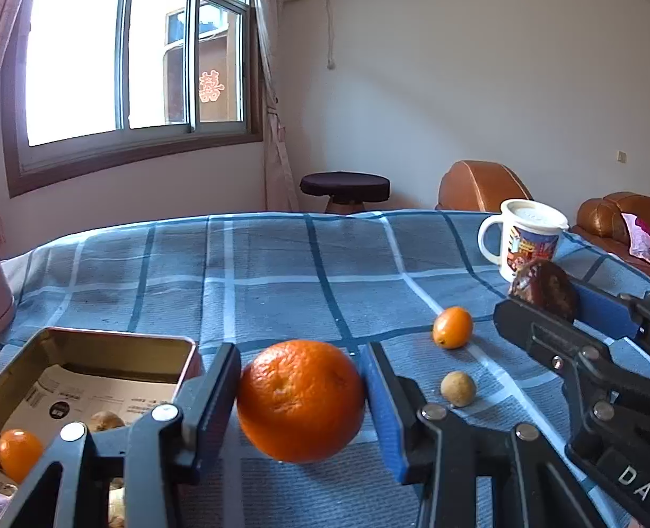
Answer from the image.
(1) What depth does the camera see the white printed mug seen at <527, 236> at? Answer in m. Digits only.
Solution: 0.346
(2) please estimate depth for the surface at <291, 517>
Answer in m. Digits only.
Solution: 0.130
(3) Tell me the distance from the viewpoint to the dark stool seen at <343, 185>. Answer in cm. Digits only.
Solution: 199.5
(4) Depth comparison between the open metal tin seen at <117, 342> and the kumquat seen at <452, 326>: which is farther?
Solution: kumquat
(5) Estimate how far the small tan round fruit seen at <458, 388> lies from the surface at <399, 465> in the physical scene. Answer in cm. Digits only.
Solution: 15.8
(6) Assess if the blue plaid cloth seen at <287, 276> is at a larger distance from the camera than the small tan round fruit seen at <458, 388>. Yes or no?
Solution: yes
